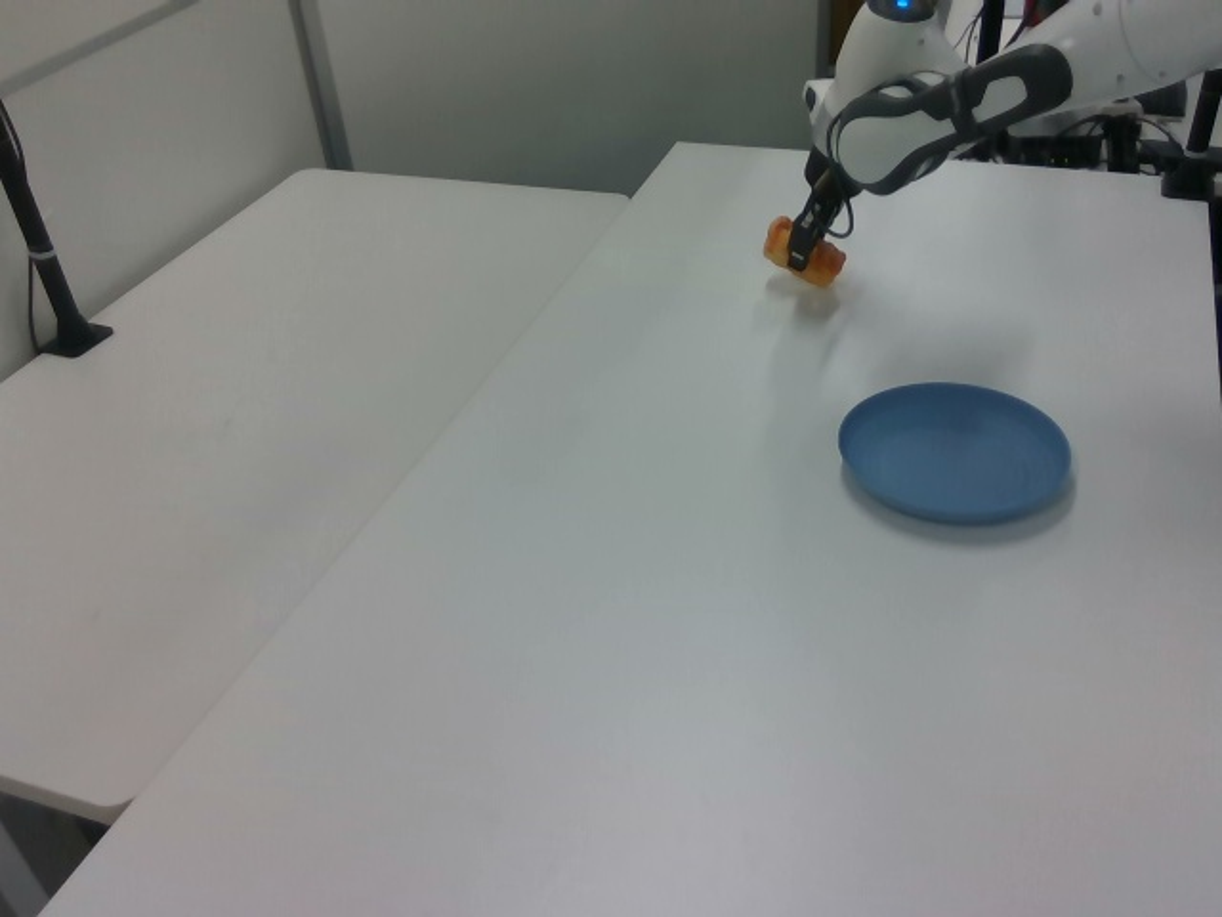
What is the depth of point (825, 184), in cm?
135.9
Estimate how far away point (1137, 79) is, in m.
1.008
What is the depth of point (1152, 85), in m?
1.013
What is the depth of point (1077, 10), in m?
1.017
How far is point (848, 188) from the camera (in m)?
1.358
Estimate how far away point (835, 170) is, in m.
1.344
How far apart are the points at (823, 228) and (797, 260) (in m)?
0.060
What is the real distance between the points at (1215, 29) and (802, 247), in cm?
55.4
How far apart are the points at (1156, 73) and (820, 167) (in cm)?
42.0
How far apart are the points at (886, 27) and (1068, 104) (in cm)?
23.1
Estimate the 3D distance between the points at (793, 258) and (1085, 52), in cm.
49.7
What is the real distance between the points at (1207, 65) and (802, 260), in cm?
55.8
